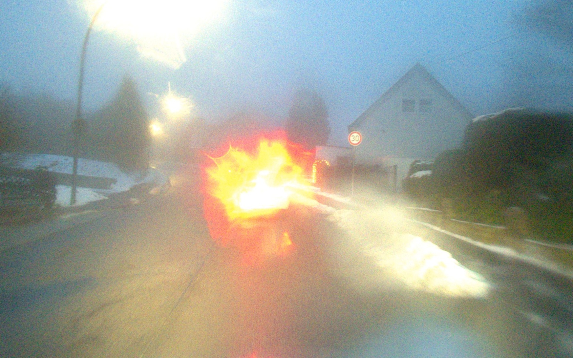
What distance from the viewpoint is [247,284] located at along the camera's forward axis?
7155 mm

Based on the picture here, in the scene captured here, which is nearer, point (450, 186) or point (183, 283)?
point (183, 283)

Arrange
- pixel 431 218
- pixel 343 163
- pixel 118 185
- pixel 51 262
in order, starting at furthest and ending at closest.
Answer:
pixel 118 185 → pixel 343 163 → pixel 431 218 → pixel 51 262

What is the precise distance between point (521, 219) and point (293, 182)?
26.3ft

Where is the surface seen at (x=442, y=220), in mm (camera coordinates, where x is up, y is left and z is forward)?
(-959, -3834, 12915)

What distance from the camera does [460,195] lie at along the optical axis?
1171 cm

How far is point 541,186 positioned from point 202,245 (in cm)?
627

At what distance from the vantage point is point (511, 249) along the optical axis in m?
9.24

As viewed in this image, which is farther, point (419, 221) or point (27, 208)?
point (27, 208)

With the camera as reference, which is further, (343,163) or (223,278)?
(343,163)

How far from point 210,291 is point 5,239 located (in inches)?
256

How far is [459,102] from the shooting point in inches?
1499

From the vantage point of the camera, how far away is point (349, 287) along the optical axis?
6912 millimetres

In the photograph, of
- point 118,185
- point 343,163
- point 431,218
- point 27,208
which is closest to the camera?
point 431,218

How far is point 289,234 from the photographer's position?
40.3 feet

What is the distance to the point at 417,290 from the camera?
6.87m

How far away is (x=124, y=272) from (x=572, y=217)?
6.55 meters

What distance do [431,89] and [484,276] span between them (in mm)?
33739

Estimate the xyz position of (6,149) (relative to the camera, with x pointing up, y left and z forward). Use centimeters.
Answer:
(84, 837, 1601)

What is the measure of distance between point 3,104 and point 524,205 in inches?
602

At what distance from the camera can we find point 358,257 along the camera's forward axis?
9093 mm

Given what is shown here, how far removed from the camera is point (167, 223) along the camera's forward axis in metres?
14.4

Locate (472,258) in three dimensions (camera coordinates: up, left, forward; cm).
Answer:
(-122, -302, 855)
